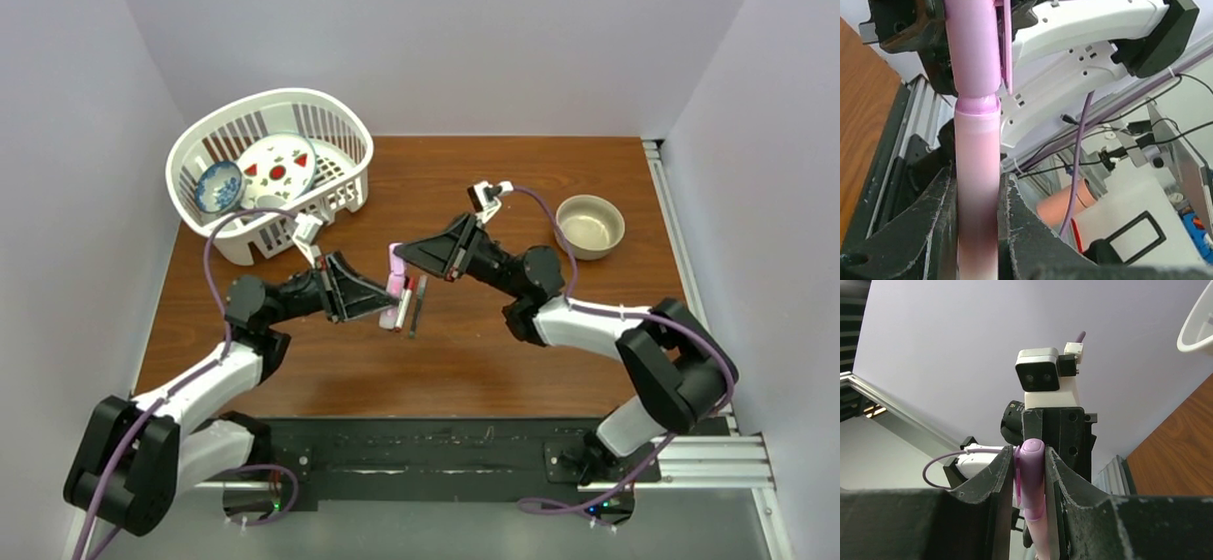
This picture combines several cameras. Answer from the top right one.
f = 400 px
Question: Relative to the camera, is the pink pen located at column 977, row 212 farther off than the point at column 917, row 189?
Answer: No

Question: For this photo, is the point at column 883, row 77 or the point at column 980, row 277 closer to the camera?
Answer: The point at column 980, row 277

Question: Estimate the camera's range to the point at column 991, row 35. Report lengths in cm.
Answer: About 10.5 centimetres

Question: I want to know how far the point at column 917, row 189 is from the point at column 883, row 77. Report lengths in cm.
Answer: About 23.7 centimetres

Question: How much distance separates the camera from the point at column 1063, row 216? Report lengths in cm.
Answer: About 94.5 centimetres

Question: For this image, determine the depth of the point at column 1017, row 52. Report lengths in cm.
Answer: About 33.7 centimetres

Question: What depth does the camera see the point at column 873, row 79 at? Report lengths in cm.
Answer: About 66.0 centimetres

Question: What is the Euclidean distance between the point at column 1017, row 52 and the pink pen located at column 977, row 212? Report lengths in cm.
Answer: About 22.6 centimetres

